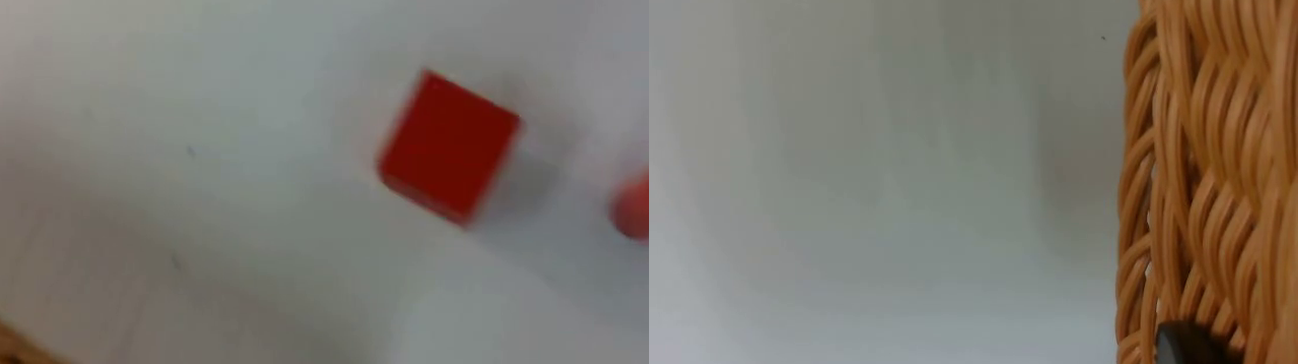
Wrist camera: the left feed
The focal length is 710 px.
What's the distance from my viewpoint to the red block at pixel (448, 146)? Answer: About 31.9 centimeters from the camera.
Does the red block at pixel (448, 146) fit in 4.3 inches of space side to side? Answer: Yes.
